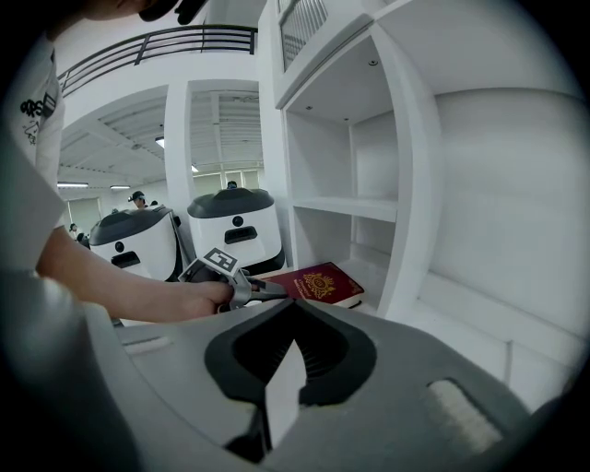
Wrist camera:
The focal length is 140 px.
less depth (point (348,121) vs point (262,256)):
point (348,121)
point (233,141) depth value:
113.7 inches
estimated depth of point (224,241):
25.5 inches
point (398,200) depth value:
4.9 inches
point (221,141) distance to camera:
108.3 inches
